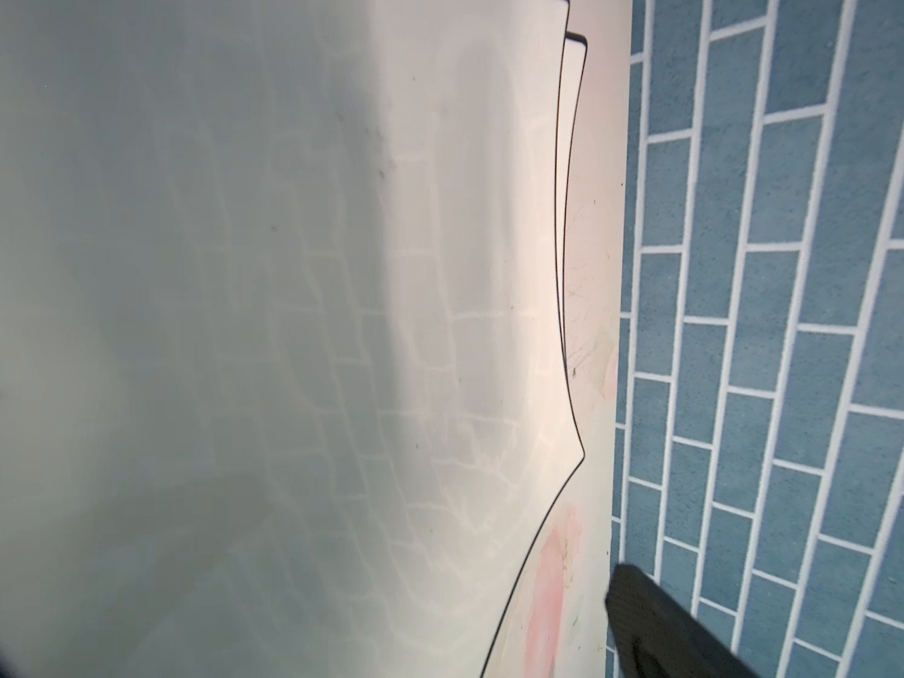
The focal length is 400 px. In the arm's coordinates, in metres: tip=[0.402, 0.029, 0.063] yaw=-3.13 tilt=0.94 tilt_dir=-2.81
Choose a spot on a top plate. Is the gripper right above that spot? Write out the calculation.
Top plate: at (241, 207)
Spot straight below the gripper: (291, 507)
Error right in the picture ~ -0.007 m
Error up in the picture ~ 0.081 m
Picture right, in the arm's axes = (cos(yaw), sin(yaw)) = (cos(-3.13), sin(-3.13)) = (-1.000, -0.012)
Picture up, in the arm's axes = (-sin(yaw), cos(yaw)) = (0.012, -1.000)
Move = error right * picture right + error up * picture up = -0.007 * (-1.000, -0.012) + 0.081 * (0.012, -1.000) = (0.008, -0.081) m
New position = tip + move = (0.402, 0.029) + (0.008, -0.081) = (0.410, -0.052) m
Length of the move = sqrt(0.008**2 + (-0.081)**2) = 0.081 m
Lined up (within 0.02 m)? 0.081 >= 0.02, so no
